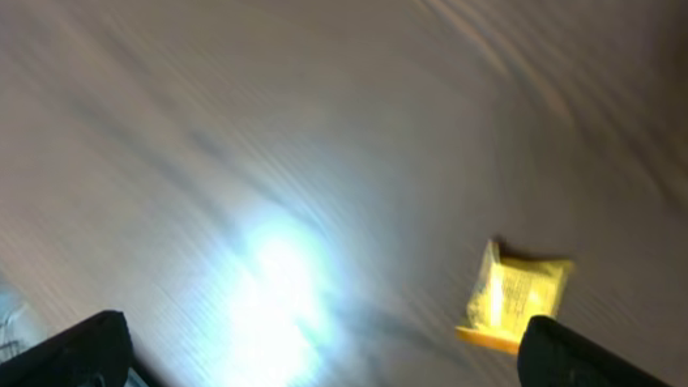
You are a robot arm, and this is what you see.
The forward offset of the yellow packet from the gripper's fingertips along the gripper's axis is 16 cm.
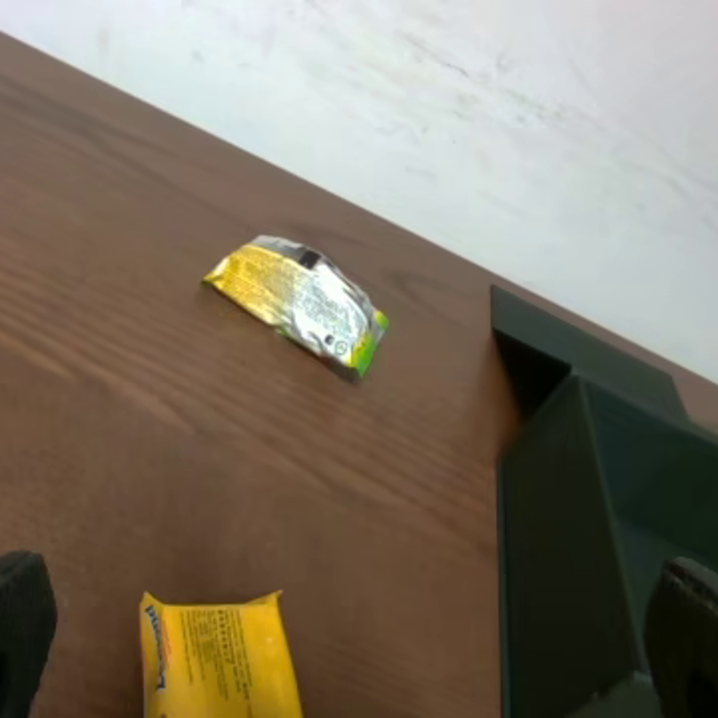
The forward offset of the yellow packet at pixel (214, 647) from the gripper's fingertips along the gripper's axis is 8 cm.
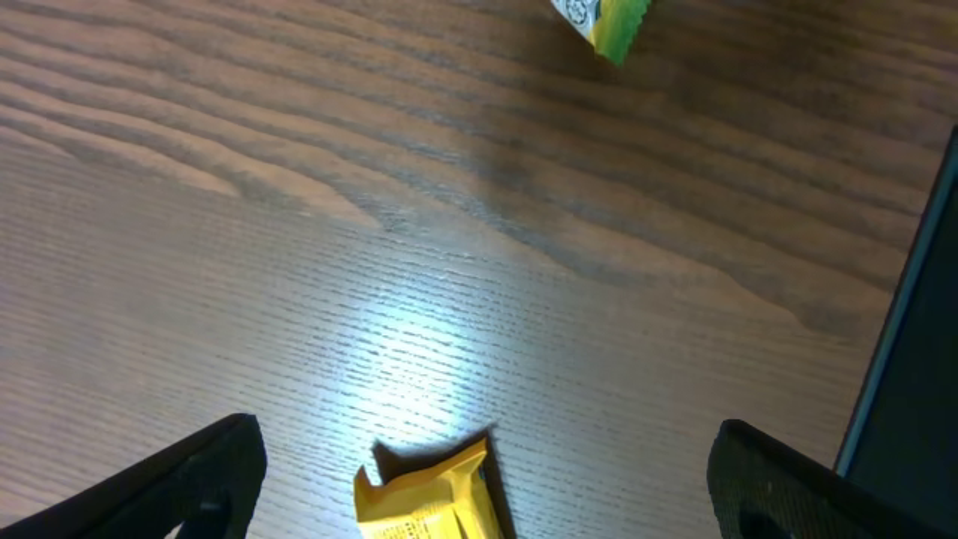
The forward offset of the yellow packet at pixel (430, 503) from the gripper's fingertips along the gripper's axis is 6 cm.
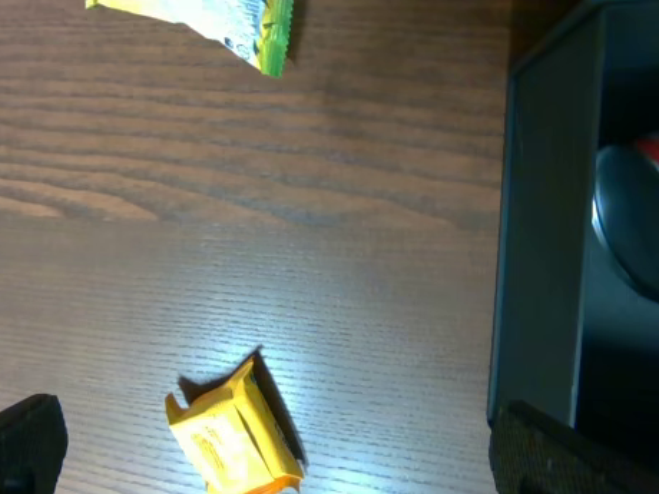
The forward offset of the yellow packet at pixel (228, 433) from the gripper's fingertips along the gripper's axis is 11 cm.
